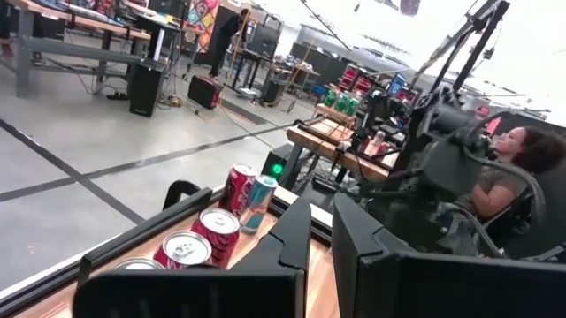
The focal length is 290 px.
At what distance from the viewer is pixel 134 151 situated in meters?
2.576

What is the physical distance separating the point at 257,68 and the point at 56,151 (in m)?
3.993

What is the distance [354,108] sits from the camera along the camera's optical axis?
2.098 metres

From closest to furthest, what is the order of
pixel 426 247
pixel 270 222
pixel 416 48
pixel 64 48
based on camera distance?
1. pixel 426 247
2. pixel 270 222
3. pixel 64 48
4. pixel 416 48

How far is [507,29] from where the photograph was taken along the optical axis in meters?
4.056

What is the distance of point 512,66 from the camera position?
4.223 meters

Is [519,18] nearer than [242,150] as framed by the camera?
No

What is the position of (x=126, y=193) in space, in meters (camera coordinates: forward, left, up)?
(2.006, 1.112, -0.229)

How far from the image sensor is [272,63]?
538.1 centimetres

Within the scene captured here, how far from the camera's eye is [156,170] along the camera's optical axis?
2.433 meters

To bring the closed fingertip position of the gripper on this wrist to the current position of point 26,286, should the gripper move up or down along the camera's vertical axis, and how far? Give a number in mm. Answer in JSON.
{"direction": "down", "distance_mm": 144}

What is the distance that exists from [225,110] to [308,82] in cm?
176.7

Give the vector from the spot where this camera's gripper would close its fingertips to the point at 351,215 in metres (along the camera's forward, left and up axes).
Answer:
(-0.025, -0.010, 0.003)

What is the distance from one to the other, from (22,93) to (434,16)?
17.774 ft

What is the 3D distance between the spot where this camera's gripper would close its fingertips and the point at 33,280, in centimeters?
46.2

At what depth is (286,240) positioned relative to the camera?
69 millimetres

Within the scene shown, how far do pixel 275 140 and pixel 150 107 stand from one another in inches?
70.49

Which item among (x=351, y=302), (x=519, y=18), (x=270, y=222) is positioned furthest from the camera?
(x=519, y=18)

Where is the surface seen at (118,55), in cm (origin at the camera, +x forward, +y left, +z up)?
(324.9, 189.9, 121.7)

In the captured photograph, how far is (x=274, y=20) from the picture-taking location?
16.831 ft

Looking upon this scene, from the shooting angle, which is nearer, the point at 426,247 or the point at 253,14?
the point at 426,247

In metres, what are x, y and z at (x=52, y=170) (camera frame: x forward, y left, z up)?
(1.927, 1.580, -0.059)

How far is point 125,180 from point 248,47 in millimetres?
3926

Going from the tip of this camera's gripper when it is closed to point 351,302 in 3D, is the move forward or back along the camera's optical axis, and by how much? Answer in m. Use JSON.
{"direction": "back", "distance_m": 0.038}

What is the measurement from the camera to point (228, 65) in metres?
5.573

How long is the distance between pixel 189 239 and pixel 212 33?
550.5 cm

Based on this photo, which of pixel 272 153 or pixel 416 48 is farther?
pixel 416 48
